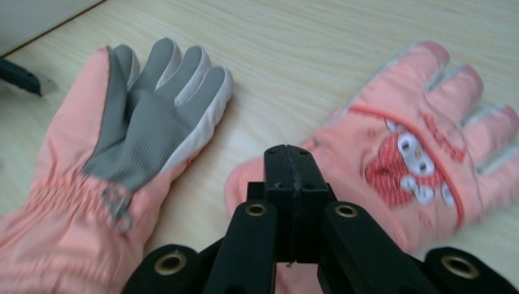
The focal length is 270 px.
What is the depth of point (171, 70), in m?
0.226
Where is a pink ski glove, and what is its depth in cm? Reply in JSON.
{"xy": [134, 123], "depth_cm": 18.1}
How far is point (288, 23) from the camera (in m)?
0.277
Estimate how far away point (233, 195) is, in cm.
14.8
